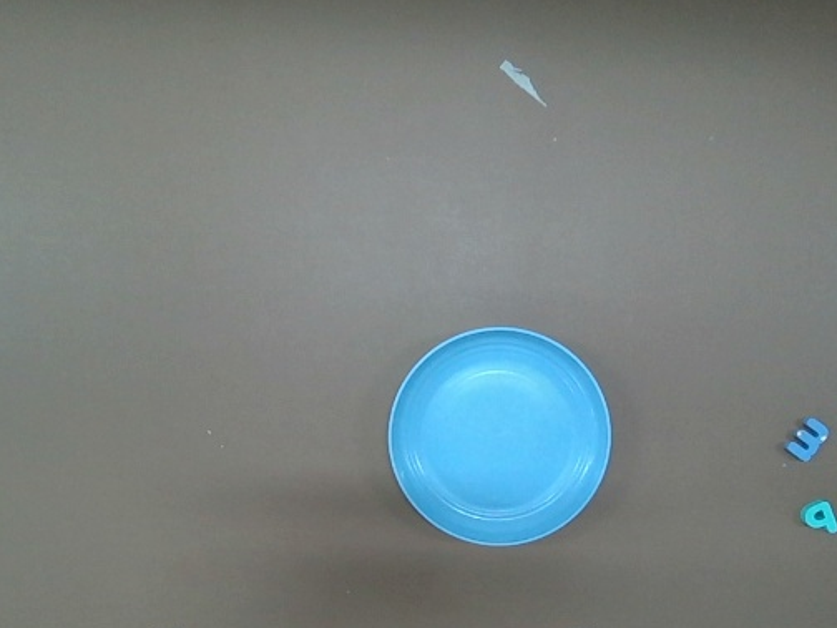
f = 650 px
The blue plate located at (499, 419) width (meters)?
0.196 meters
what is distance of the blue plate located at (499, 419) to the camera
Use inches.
23.2 inches
